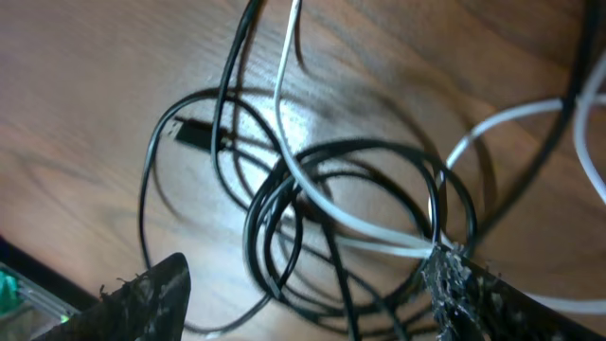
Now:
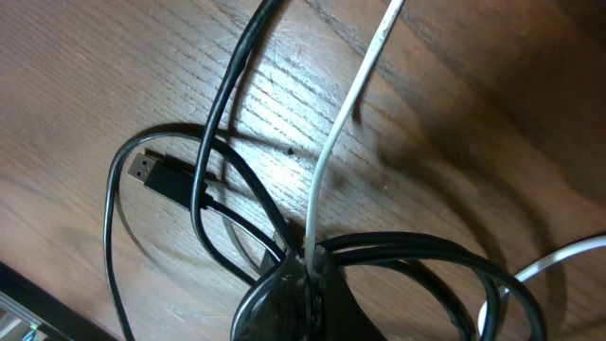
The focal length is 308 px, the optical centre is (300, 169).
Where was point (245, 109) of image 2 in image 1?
[247, 70]
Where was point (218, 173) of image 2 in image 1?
[229, 126]
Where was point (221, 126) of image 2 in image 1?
[230, 86]
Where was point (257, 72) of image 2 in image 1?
[253, 43]
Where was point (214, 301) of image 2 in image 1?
[229, 252]
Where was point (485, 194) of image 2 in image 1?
[410, 105]
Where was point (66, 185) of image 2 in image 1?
[107, 163]
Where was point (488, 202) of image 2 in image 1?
[413, 111]
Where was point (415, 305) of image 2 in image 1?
[384, 213]
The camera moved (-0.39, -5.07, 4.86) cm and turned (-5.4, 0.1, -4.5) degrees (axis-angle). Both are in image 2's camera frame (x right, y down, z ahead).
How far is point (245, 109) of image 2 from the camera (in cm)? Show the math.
Same point in image 1: (247, 70)
Lens distortion: small
Corrected for the turn = (247, 70) rotated by (5.4, -0.1, 4.5) degrees = (254, 33)
Disparity in y = 33 - 109 = -76 px
Pixels from centre = 33 - 169 = -136 px
Depth = (focal length · move down - pixels from centre · move ahead) / disparity = (308 · (-5.07) - (-136) · 4.86) / (-76) = (-1561.56 - (-660.96)) / (-76) = -900.6 / (-76) = 11.8 cm
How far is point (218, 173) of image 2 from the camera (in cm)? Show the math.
Same point in image 1: (229, 126)
Lens distortion: small
Corrected for the turn = (229, 126) rotated by (5.4, -0.1, 4.5) degrees = (232, 90)
Disparity in y = 90 - 173 = -83 px
Pixels from centre = 90 - 169 = -79 px
Depth = (focal length · move down - pixels from centre · move ahead) / disparity = (308 · (-5.07) - (-79) · 4.86) / (-83) = (-1561.56 - (-383.94)) / (-83) = -1177.62 / (-83) = 14.2 cm
